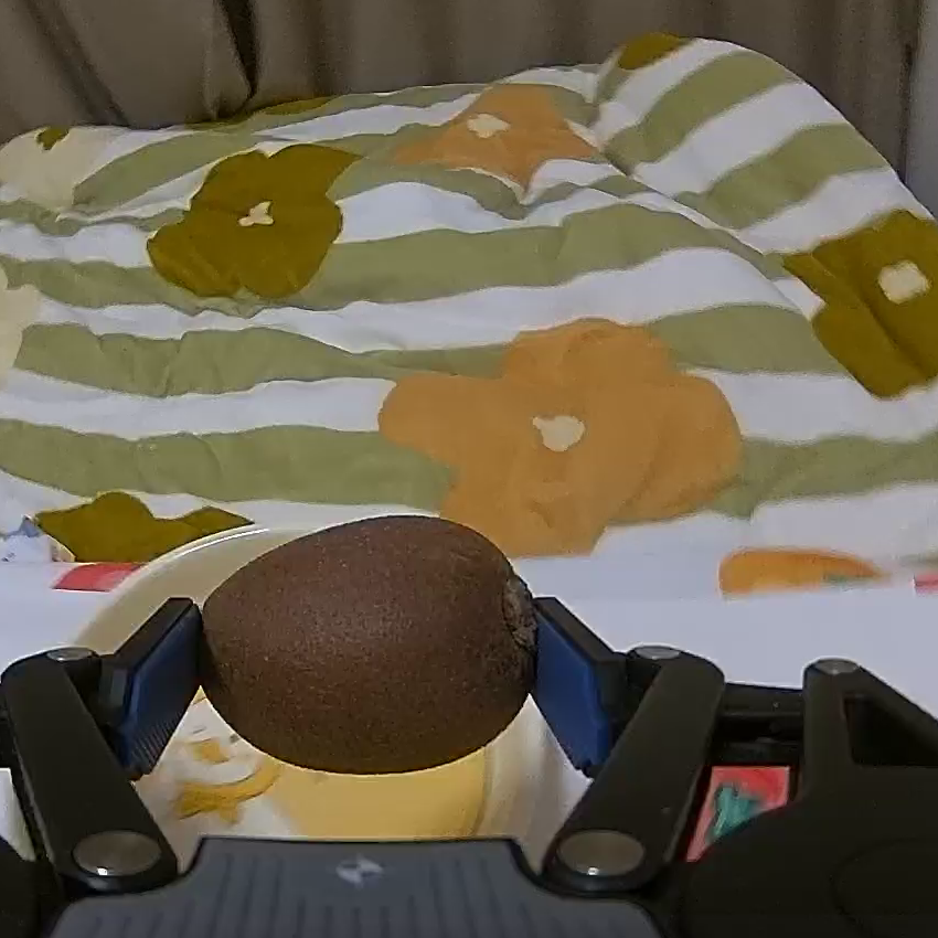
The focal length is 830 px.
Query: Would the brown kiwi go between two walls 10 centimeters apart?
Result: Yes
